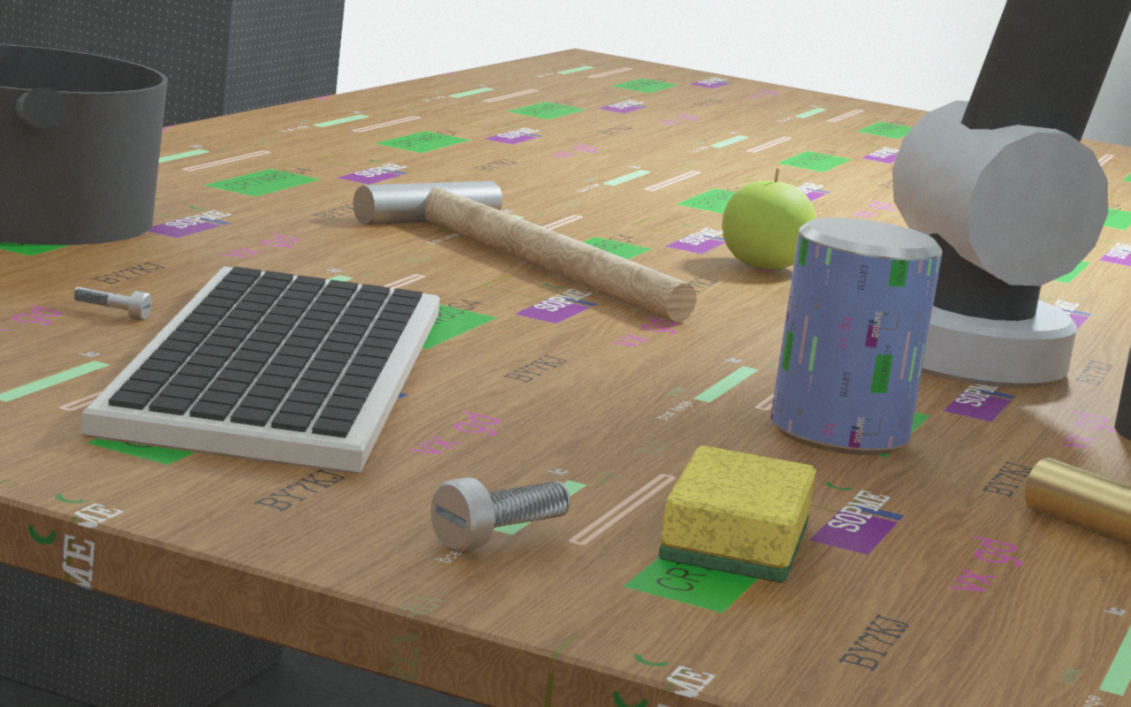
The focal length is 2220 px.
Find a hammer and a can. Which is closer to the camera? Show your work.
Hammer: pixel (523, 240), depth ≈ 145.8 cm
Can: pixel (854, 335), depth ≈ 112.2 cm
Compare the depths: 112.2 < 145.8
Answer: can
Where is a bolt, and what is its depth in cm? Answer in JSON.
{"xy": [484, 512], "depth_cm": 92.5}
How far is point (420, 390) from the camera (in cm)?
115.8
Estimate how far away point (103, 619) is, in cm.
272.8
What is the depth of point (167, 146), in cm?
170.2
